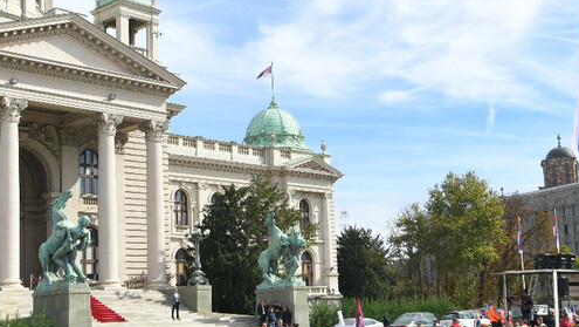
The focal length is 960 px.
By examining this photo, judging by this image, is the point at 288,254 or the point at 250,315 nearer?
the point at 288,254

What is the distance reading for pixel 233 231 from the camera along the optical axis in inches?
2154

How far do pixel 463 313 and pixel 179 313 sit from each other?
41.5 feet

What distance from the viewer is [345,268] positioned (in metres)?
69.7

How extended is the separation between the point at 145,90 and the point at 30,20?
705cm

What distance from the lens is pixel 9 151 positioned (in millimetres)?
44977

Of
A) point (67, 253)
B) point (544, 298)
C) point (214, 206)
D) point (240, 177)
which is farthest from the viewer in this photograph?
point (240, 177)

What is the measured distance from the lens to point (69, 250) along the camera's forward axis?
33649mm

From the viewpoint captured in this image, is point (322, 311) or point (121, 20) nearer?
point (322, 311)

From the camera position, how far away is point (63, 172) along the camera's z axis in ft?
171

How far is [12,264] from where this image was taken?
4503 cm

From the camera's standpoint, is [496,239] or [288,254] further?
[496,239]

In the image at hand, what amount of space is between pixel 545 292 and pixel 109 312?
61.3 ft

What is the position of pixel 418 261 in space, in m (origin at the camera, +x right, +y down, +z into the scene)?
(8.72, 6.67, 64.86)

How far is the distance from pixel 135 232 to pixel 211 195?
13.6 m

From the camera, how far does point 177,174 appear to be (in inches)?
2574

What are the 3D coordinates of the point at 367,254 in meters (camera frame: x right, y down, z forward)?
(5.62, 6.51, 68.71)

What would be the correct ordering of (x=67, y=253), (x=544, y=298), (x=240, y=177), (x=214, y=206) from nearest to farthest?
(x=67, y=253) → (x=544, y=298) → (x=214, y=206) → (x=240, y=177)

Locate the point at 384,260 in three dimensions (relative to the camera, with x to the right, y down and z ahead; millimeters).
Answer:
(6943, 7100, 70270)

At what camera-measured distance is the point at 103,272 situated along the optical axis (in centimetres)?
4738

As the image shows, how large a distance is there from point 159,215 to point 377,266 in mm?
23129

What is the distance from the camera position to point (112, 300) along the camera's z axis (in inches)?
1754

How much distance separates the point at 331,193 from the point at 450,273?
482 inches
